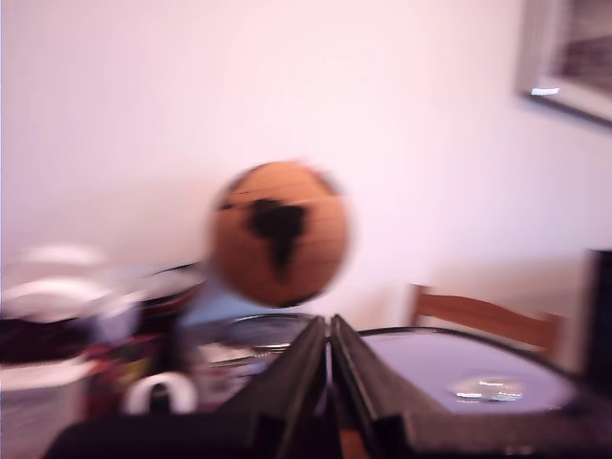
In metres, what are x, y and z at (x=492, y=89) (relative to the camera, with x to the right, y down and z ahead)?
(0.448, -0.340, 1.064)

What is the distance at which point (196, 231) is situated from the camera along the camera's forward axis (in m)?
0.793

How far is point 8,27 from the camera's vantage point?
0.630 m

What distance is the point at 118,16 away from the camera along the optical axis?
695mm

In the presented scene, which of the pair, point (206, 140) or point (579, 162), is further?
point (579, 162)

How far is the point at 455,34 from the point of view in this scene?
39.44 inches

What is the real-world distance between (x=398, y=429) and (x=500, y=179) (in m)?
1.171

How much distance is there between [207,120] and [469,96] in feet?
2.087

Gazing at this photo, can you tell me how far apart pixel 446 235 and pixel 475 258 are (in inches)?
4.77

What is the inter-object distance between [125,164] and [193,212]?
0.452 ft

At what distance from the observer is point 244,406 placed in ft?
0.267

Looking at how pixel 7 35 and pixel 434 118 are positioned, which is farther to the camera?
pixel 434 118

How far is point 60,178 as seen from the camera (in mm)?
685

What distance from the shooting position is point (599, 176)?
1269mm

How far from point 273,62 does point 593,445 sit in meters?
0.846

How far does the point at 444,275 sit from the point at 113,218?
765mm

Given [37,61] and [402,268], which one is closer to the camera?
[37,61]

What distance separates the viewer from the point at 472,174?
1.074 metres

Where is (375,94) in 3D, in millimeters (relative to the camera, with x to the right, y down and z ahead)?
(141, -287, 927)

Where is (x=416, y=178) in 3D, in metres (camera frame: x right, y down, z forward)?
(0.248, -0.115, 1.004)

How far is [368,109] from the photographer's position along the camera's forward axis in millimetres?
924
